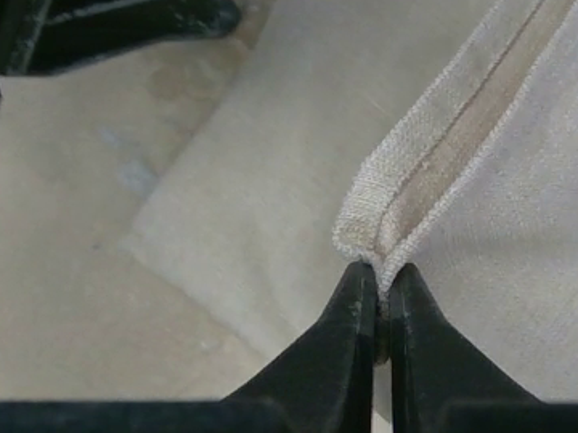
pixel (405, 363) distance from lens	9.1 cm
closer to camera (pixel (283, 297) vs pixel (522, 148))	pixel (522, 148)
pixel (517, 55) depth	19.5 cm
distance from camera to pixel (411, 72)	23.5 cm
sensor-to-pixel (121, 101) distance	26.7 cm
